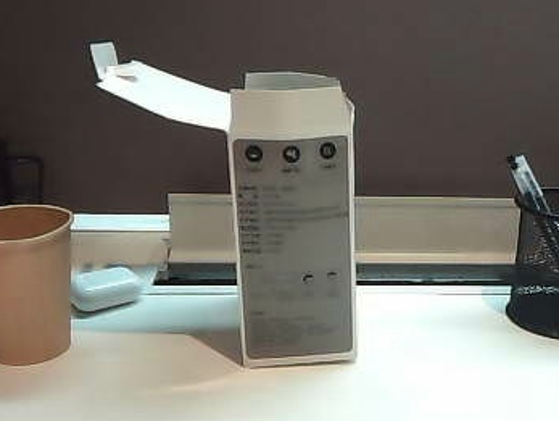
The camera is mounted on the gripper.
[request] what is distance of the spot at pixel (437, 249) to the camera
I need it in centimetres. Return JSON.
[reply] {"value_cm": 71.7}
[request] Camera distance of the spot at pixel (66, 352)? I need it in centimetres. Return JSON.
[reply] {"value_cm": 53.0}
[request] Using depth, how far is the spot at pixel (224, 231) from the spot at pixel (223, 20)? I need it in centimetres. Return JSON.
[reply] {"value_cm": 19.4}
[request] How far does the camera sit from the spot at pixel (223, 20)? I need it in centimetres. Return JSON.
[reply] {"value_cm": 68.4}
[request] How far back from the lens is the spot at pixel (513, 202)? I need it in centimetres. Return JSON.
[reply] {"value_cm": 71.0}
